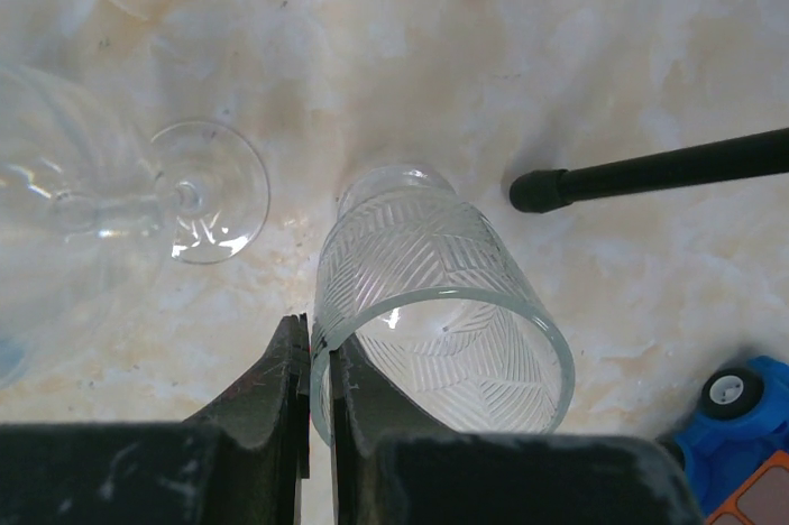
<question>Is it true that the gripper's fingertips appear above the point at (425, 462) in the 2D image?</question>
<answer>Yes.</answer>
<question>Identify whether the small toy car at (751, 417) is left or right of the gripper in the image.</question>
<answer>For the small toy car at (751, 417), it's right.</answer>
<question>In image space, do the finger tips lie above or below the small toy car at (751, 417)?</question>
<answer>In the image, the finger tips are above the small toy car at (751, 417).</answer>
